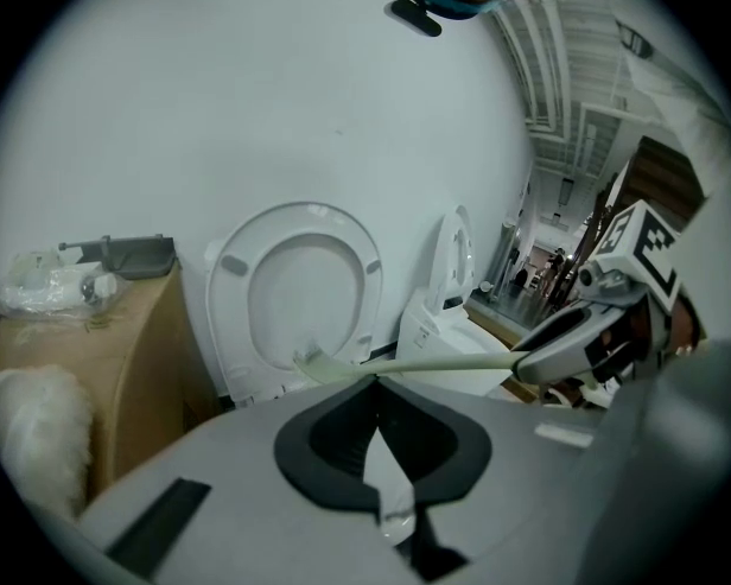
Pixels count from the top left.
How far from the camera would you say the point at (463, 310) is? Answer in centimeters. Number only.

104.3

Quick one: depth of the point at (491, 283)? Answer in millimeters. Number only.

1903

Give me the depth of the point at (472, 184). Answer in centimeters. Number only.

93.9

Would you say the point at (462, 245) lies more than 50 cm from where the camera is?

yes

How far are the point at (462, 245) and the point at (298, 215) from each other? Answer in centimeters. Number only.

94.6

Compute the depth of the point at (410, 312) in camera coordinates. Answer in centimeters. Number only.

96.3

